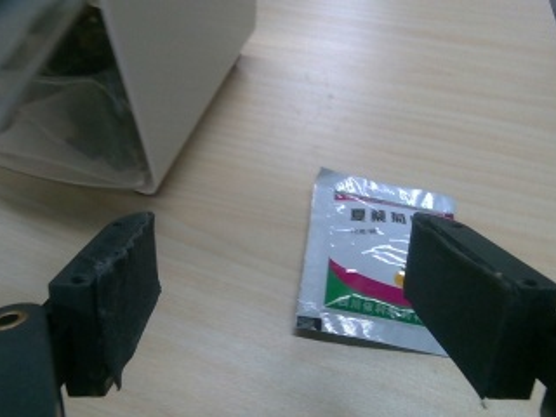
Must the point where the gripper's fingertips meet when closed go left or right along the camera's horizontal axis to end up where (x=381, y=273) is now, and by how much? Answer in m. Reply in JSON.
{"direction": "right", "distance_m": 0.045}

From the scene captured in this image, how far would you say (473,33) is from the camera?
1.014ft

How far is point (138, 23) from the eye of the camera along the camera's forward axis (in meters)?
0.122

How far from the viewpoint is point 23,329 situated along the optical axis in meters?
0.058

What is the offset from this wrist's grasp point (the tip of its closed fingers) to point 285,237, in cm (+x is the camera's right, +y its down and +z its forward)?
(0.4, 0.5, 7.3)

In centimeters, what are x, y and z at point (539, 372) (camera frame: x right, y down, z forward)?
(4.7, 3.0, 7.2)

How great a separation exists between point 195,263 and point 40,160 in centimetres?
8.4

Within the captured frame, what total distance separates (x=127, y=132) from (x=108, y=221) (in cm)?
6.1

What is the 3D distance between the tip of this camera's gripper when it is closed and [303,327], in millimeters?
58

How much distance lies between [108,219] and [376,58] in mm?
218

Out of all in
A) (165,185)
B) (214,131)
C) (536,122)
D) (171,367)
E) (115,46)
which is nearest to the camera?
(115,46)

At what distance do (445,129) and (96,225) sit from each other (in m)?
0.209

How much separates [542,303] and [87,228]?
0.179 m

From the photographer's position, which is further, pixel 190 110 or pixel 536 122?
pixel 536 122

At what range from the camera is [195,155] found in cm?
21.3

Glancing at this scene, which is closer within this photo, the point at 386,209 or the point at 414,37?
the point at 386,209

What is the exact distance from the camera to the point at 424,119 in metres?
0.244

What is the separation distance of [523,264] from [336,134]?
165 millimetres

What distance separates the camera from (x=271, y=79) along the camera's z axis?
261mm

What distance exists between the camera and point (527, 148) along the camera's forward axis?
9.17 inches

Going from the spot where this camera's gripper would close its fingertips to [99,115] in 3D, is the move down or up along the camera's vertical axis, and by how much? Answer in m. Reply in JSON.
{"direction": "up", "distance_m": 0.044}

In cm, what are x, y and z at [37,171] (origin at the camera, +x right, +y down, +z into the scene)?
(-11.2, -1.7, 16.6)

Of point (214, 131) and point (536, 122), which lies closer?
point (214, 131)

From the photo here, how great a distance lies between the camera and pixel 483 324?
0.075 meters

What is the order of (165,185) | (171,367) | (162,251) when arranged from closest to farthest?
(171,367) → (162,251) → (165,185)

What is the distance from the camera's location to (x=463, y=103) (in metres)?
0.255

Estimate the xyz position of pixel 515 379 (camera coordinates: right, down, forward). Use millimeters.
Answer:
(44, 32, 73)
